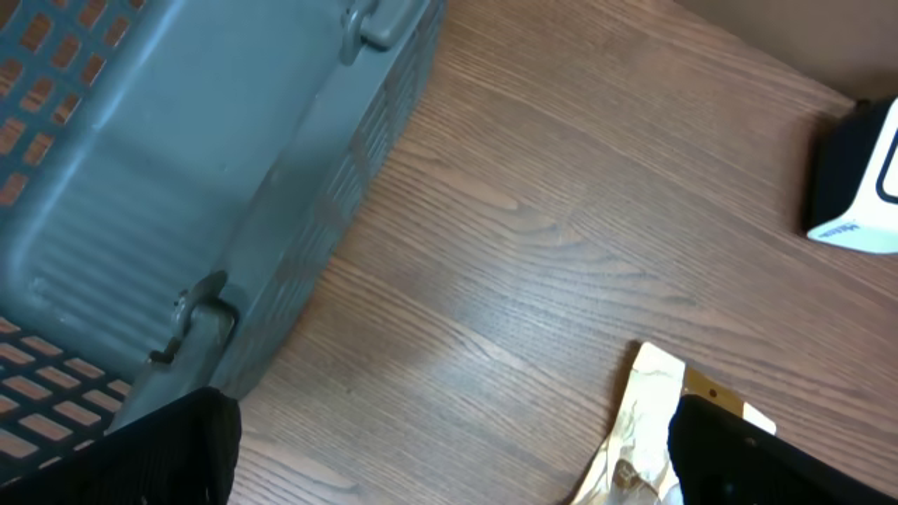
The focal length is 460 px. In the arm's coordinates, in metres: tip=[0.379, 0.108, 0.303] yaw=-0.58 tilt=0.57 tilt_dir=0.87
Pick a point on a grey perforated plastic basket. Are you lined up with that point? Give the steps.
Grey perforated plastic basket: pixel (204, 114)
Spot straight below the gripper: (421, 329)
Offset right in the image ≈ -0.196 m
Offset up in the image ≈ 0.186 m
Image right, in the arm's axes = (cos(yaw), sin(yaw)) = (cos(-0.58), sin(-0.58)) = (0.836, -0.548)
Image up, in the arm's axes = (-sin(yaw), cos(yaw)) = (0.548, 0.836)
Move = offset right × image right + offset up × image up = -0.196 × (0.836, -0.548) + 0.186 × (0.548, 0.836) = (-0.062, 0.263) m
Target = tip + move = (0.379, 0.108) + (-0.062, 0.263) = (0.317, 0.371) m
Distance to move = √((-0.062)² + 0.263²) = 0.270 m
Lined up (within 0.02 m)? 0.270 ≥ 0.02, so no
